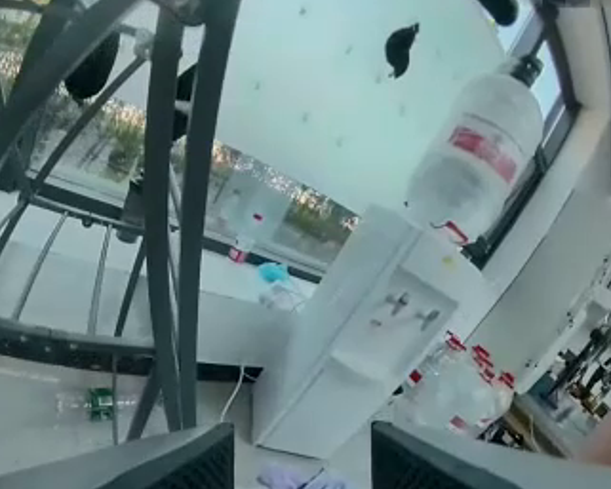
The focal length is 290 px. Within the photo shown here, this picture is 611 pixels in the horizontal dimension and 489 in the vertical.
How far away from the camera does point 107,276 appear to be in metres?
0.635

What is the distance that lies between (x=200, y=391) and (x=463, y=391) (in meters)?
1.281

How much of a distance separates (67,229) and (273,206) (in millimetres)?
745

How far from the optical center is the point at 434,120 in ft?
4.370

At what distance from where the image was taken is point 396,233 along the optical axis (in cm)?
66.9

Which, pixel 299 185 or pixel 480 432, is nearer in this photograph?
pixel 299 185

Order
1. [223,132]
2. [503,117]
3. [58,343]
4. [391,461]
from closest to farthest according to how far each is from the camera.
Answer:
[391,461]
[58,343]
[503,117]
[223,132]

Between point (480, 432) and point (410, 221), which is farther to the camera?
point (480, 432)

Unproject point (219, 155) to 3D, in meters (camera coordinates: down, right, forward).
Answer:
(-0.325, -0.303, 1.004)

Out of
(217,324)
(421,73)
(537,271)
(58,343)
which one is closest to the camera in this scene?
(58,343)

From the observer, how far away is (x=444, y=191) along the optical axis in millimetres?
690

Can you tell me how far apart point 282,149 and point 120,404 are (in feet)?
3.381

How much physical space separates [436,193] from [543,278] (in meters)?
1.689

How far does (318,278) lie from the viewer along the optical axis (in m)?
1.382

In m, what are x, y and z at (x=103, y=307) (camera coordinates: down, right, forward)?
(0.152, -0.539, 0.659)

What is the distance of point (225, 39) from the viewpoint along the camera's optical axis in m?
0.184

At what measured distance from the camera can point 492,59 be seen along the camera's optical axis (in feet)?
4.245

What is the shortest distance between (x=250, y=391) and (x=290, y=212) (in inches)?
29.95

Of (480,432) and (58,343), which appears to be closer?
(58,343)

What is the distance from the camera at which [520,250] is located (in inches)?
73.71

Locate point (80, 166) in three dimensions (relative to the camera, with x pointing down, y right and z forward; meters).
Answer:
(-0.283, -0.738, 0.814)

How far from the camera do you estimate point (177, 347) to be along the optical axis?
0.283m

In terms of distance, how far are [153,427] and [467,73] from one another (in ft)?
6.503
